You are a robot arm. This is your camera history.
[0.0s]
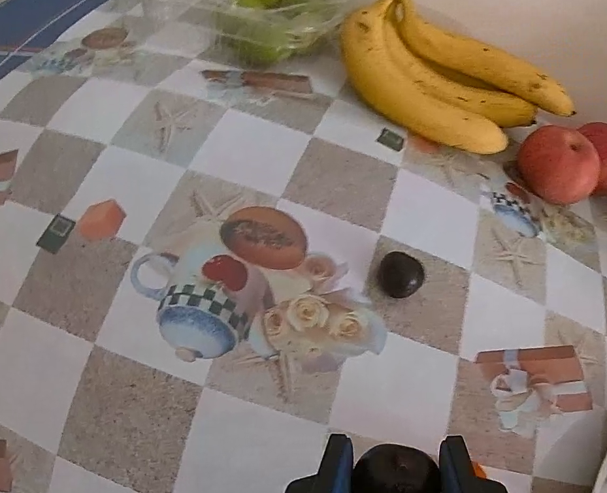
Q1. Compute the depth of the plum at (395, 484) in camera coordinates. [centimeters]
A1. 9.5 cm

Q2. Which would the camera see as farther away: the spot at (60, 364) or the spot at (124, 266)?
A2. The spot at (124, 266)

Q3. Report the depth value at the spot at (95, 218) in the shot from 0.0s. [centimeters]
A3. 22.7 cm

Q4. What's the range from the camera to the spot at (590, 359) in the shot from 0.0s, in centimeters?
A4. 23.1 cm

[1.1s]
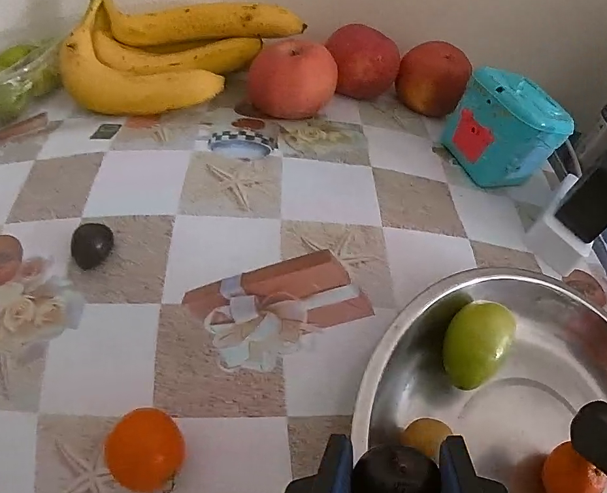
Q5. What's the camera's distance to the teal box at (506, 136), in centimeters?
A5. 27.5 cm

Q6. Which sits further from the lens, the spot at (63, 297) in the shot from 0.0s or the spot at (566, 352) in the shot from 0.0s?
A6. The spot at (566, 352) in the shot from 0.0s

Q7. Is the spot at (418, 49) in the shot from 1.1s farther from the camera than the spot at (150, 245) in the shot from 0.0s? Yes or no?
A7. Yes

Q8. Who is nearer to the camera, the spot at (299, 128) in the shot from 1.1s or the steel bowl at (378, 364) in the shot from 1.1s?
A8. The steel bowl at (378, 364) in the shot from 1.1s

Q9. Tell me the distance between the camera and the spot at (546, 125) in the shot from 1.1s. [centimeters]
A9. 25.9 cm

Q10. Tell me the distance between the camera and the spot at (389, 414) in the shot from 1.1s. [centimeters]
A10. 17.2 cm

